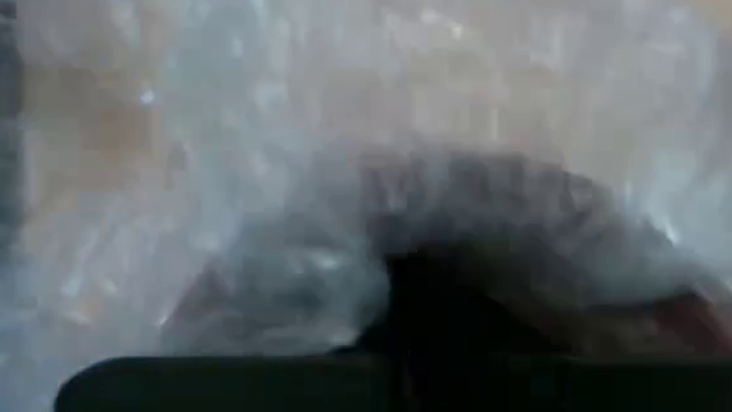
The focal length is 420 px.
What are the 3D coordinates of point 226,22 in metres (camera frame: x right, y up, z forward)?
(-0.048, 0.064, 0.143)

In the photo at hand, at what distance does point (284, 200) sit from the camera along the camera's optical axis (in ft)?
0.492

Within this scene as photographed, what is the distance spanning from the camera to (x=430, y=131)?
0.468 ft

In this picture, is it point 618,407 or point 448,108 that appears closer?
point 618,407

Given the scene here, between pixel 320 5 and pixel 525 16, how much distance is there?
0.226 ft

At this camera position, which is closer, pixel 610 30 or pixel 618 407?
pixel 618 407

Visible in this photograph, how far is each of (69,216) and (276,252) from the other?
0.279 feet

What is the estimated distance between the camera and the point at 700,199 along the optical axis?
0.456ft

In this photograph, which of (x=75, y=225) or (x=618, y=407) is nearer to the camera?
(x=618, y=407)

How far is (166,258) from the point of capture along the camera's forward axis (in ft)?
0.525

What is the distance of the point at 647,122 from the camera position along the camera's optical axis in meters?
0.139

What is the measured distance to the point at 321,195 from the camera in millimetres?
148

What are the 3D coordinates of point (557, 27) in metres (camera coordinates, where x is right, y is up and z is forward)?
(0.064, 0.059, 0.136)

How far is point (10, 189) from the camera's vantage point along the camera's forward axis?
0.160 meters

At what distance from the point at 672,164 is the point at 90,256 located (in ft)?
0.708

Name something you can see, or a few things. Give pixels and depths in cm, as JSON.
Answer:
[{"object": "wrap", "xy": [340, 134], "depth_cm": 14.5}]

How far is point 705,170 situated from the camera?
138mm

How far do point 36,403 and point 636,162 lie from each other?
0.810 feet
